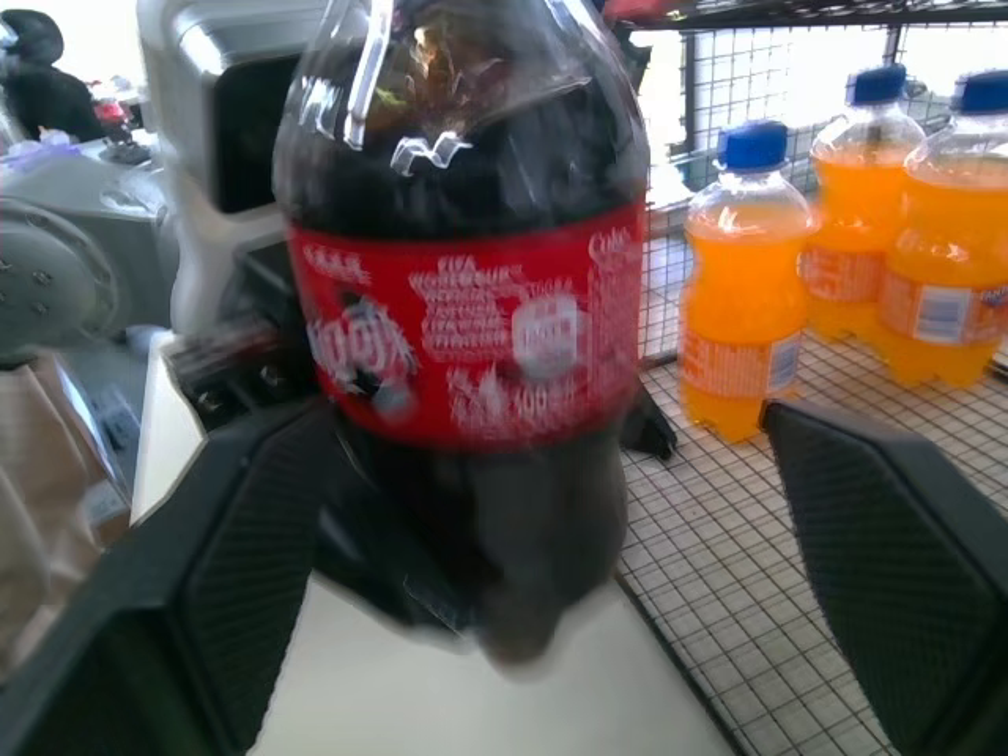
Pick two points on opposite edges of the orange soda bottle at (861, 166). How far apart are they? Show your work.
Physical span ≈ 15.2 cm
Edge pixels: (819, 334), (887, 66)
Apparent span = √((887 - 819)² + (334 - 66)²) = 276 px
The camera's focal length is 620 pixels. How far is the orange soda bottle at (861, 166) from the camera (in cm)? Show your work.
Depth = focal length · physical span / apparent span = 620 · 15.2 / 276 = 34.1 cm
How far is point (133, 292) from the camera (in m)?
0.206
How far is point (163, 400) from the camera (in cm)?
51.2
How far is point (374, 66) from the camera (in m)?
0.087
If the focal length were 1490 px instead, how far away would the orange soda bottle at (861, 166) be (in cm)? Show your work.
Depth = focal length · physical span / apparent span = 1490 · 15.2 / 276 = 82.1 cm
